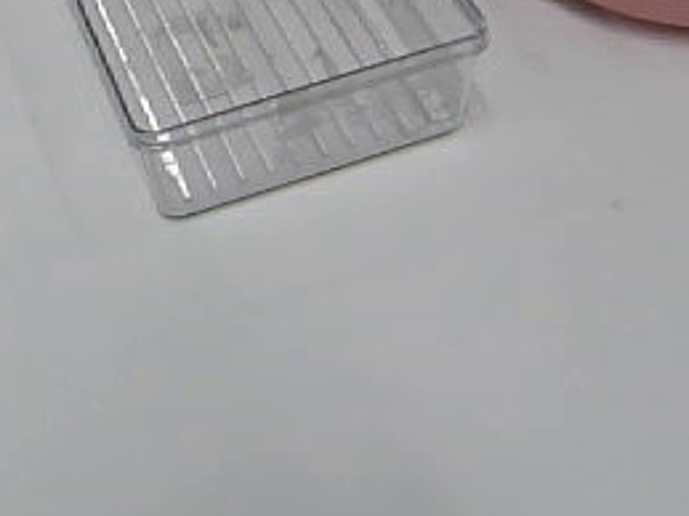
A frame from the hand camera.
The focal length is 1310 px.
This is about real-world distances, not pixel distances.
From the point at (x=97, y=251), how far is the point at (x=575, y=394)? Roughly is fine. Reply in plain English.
It comes to 7 inches.
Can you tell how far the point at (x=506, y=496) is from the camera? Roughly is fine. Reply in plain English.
Close to 16 inches.
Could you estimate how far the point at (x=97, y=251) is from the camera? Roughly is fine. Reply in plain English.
Its depth is about 18 inches.
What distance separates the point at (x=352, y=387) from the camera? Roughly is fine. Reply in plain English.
I'd say 17 inches.
